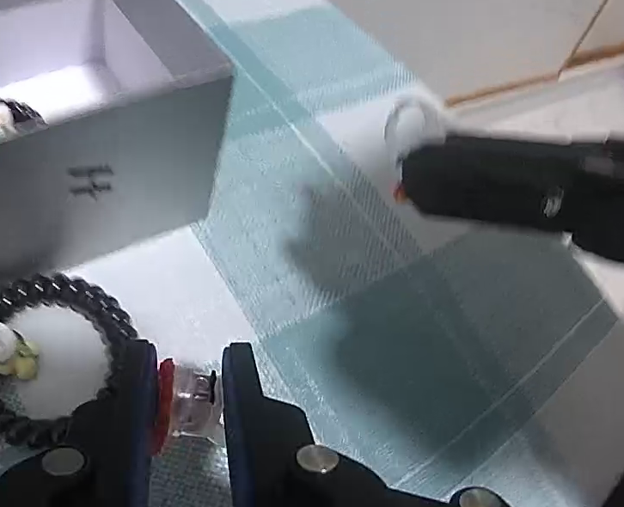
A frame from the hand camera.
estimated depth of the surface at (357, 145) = 22 cm
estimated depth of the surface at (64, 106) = 19 cm
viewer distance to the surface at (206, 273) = 17 cm
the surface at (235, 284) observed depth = 17 cm
